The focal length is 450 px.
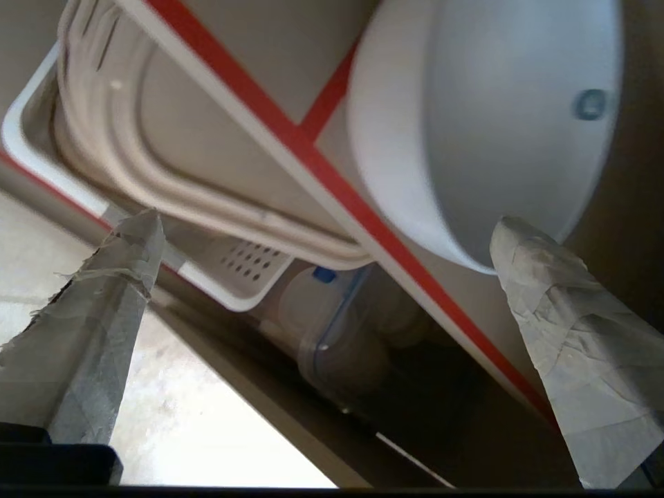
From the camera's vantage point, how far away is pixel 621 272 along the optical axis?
1.303ft

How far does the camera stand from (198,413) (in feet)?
2.357

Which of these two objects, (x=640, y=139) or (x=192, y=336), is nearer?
(x=640, y=139)

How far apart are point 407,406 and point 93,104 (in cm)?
51.1

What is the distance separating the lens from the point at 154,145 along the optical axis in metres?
0.229

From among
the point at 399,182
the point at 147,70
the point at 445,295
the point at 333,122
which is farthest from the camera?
the point at 445,295

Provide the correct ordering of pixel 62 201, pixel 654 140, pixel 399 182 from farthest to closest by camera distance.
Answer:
pixel 62 201 → pixel 654 140 → pixel 399 182

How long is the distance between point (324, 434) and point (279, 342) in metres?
0.192

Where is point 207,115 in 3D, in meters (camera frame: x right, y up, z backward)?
(-0.067, 0.071, -0.235)

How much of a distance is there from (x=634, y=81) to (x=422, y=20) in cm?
29.2

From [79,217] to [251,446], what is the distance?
21.00 inches

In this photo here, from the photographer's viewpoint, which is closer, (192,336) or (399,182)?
(399,182)

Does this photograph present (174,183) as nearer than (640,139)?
Yes

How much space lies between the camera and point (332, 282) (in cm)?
49.1

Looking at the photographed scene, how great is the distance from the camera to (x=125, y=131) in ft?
0.720

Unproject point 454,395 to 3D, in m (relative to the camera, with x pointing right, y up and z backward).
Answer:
(0.169, -0.206, -0.638)

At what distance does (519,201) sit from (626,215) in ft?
0.811

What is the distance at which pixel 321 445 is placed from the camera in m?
0.301

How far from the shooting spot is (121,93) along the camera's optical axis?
0.214 m

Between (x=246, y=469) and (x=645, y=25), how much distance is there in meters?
0.825

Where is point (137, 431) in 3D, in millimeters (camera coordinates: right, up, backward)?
(-300, -282, -657)

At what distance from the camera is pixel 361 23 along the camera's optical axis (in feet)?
0.567

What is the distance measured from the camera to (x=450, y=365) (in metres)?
0.639
